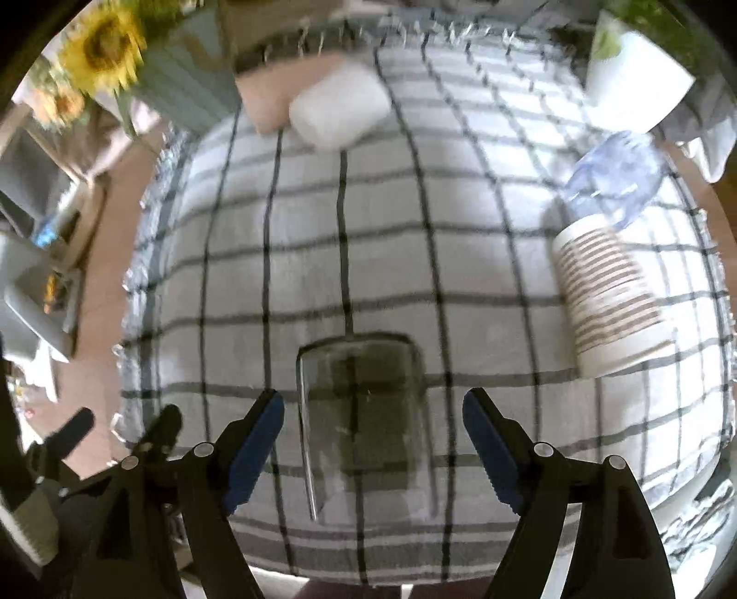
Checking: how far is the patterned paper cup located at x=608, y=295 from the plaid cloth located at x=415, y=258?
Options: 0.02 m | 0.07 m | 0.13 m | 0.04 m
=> 0.13 m
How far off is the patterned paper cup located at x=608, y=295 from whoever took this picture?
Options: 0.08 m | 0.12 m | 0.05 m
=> 0.12 m
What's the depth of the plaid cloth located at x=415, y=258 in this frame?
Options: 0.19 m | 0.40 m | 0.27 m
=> 0.19 m
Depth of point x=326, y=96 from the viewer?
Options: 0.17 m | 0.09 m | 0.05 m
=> 0.17 m
